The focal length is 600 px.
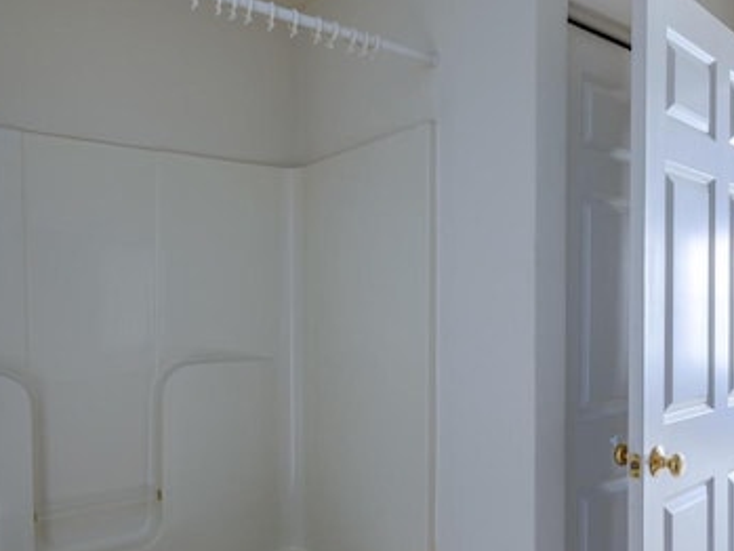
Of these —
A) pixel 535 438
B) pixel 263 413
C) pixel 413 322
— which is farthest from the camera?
pixel 263 413

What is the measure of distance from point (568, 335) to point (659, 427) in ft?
1.09

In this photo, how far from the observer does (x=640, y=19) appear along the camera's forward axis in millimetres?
1364

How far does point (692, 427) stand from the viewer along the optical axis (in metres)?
1.45

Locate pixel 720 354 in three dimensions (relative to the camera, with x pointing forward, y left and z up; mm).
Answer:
(1577, -949, -214)

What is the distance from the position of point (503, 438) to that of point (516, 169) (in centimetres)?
68

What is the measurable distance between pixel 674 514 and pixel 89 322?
1.78 meters

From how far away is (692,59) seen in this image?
153cm

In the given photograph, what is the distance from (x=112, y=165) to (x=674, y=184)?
1692mm

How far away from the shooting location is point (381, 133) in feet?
6.51

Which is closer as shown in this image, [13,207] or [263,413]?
[13,207]

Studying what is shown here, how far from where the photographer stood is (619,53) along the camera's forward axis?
1.78 metres

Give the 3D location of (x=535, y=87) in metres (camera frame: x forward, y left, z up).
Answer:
(1.48, -0.41, 0.45)

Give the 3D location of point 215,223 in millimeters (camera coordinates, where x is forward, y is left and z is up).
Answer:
(2235, 561, 186)

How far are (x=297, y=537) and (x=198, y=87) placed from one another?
1761mm

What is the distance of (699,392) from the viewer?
1496 mm

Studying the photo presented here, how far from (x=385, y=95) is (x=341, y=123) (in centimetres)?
28

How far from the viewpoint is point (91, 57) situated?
2030 mm

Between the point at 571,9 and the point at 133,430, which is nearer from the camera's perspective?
the point at 571,9

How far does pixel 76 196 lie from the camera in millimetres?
1953

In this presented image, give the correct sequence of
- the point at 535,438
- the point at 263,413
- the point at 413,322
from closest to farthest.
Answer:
the point at 535,438
the point at 413,322
the point at 263,413

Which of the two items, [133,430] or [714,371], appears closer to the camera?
[714,371]

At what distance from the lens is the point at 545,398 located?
145 cm
